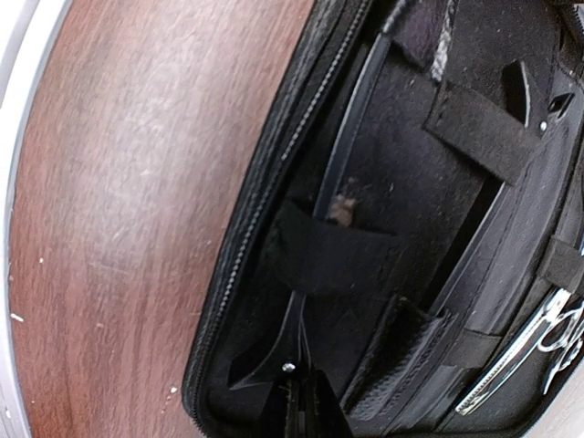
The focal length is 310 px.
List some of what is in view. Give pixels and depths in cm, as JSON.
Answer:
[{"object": "thin black clip", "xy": [288, 334], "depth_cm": 8.9}]

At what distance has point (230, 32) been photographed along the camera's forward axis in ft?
0.23

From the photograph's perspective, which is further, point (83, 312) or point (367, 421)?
point (367, 421)

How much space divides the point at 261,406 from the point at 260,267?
59 mm

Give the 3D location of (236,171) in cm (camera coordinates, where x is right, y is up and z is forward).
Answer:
(-1.6, 1.2, 8.2)

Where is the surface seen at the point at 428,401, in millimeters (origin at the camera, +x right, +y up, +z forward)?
(58, -82, 112)

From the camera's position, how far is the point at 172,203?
8.1 cm

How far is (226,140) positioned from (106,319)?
0.07m

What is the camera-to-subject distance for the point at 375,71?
7.1cm

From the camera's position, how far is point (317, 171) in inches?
3.09

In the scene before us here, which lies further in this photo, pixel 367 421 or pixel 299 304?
pixel 367 421

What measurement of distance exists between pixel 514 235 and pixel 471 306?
3.0cm

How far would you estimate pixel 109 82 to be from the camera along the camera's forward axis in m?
0.07

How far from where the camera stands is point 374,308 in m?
0.09

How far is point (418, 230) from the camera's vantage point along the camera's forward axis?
8.8 centimetres

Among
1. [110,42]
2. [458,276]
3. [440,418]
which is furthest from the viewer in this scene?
[440,418]

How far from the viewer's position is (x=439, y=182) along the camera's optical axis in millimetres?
85

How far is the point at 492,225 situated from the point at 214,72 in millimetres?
97
